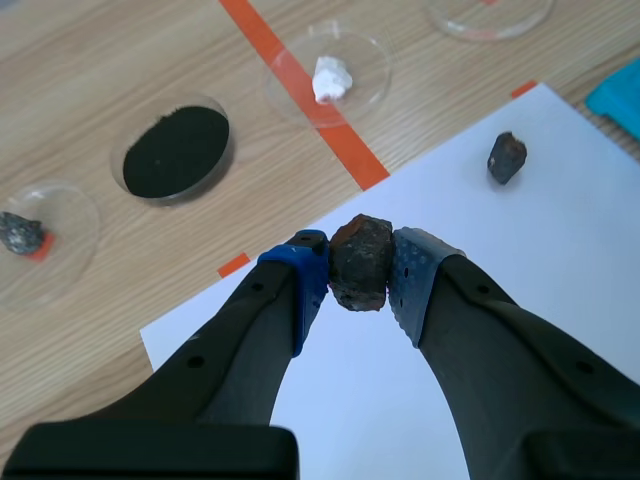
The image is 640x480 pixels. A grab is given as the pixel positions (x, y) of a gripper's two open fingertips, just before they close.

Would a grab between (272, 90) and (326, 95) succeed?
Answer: No

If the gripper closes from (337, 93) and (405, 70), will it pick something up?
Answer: No

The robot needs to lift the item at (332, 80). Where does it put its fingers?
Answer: [[299, 92], [366, 77]]

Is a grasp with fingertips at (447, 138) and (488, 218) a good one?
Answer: No

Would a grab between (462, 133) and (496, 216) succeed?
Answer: No

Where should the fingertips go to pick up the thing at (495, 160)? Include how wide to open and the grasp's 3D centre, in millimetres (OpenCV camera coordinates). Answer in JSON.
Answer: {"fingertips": [[469, 155], [538, 178]], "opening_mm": 41, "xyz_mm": [105, -47, 229]}

